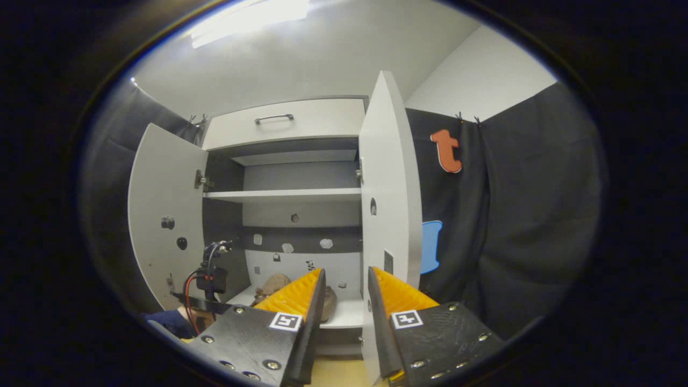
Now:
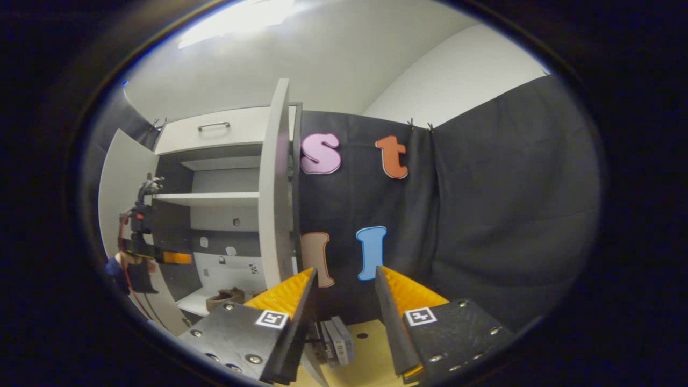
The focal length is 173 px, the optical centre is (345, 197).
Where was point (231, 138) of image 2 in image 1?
[295, 131]
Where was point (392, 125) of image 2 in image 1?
[442, 118]
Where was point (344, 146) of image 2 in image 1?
hidden
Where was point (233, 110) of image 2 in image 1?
[290, 102]
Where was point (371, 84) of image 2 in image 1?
[409, 75]
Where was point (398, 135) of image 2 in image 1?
[450, 129]
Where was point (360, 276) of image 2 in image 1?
hidden
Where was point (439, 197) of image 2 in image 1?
[489, 192]
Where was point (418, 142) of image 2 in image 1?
[469, 136]
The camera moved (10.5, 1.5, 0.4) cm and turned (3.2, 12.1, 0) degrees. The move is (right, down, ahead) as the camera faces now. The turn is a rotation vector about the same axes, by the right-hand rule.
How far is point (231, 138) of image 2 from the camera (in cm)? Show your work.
In image 1: (295, 131)
Lens distortion: too large to triangulate
Estimated depth ≈ 37.7 cm
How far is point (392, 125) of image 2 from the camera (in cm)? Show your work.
In image 1: (442, 118)
Lens distortion: too large to triangulate
Estimated depth ≈ 98.3 cm
